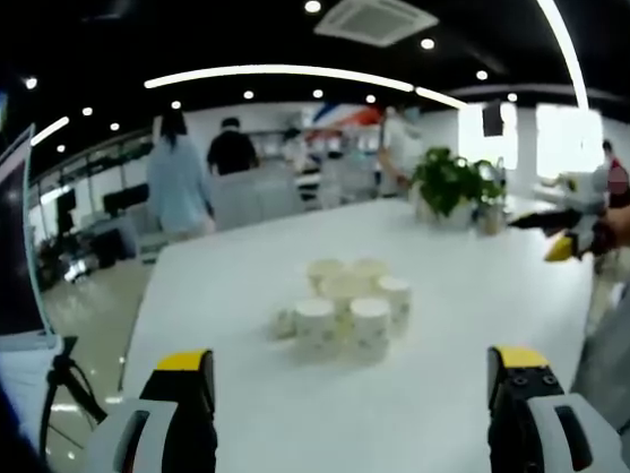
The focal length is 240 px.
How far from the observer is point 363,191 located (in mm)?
2489

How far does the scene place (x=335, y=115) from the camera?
527.8 centimetres

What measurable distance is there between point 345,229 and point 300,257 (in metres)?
0.285

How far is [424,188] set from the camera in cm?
83.0

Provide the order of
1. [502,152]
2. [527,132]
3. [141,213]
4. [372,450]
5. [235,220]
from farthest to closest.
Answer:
1. [502,152]
2. [527,132]
3. [141,213]
4. [235,220]
5. [372,450]

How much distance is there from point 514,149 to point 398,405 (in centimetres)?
585.3

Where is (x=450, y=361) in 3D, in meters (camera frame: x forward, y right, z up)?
(0.265, 0.186, -0.175)

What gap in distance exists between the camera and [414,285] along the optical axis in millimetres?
474

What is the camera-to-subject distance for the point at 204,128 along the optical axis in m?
4.209

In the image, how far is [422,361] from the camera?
0.916 feet

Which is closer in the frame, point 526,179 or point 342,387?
point 342,387

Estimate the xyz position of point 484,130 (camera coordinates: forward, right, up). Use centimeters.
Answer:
(177.5, 162.8, 108.5)

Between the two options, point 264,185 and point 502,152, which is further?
point 502,152

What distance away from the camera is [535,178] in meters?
3.371

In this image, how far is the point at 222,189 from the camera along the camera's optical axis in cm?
108.2

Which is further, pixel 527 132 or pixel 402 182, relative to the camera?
pixel 527 132

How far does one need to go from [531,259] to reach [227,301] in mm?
819

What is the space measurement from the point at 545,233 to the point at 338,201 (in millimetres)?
2173

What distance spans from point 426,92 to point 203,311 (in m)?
5.652

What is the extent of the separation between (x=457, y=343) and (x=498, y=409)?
300 mm

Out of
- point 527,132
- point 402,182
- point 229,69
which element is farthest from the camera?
point 527,132

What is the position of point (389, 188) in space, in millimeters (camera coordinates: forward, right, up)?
(1603, 514, 340)

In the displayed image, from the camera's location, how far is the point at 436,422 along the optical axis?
18.3 cm
